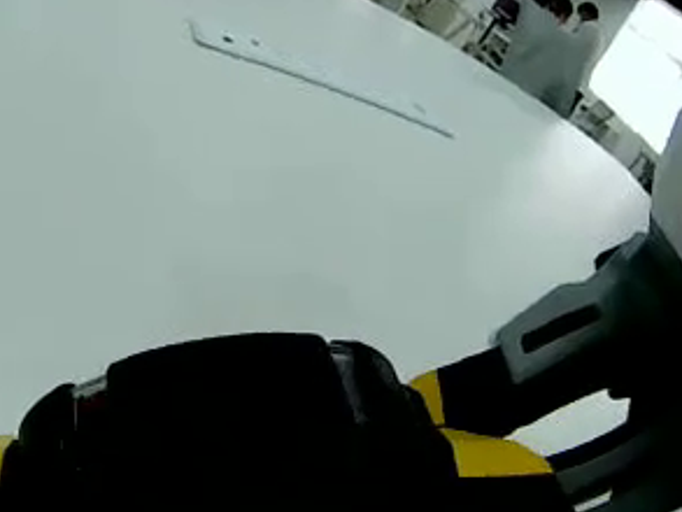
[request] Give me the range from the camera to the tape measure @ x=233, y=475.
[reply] Close to 6.8 centimetres.
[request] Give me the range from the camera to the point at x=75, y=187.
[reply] Close to 17.8 centimetres.
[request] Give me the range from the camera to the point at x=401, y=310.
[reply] Close to 23.7 centimetres.
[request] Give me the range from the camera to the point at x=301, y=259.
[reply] Close to 22.3 centimetres.
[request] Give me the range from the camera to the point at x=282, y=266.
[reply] Close to 21.4 centimetres.
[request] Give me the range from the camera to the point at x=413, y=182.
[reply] Close to 33.5 centimetres.
